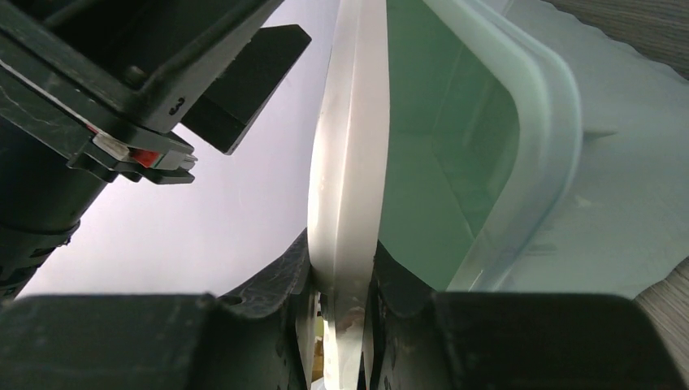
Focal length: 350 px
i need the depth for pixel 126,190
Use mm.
About 494 millimetres from the camera.

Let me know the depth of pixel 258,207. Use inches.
Pixel 258,207 sits about 20.9 inches away.

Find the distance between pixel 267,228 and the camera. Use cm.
Approximately 55.6 centimetres.

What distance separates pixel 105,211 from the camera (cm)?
Looks like 51.0 centimetres.

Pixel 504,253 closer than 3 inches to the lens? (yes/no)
No

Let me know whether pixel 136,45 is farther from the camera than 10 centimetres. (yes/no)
No

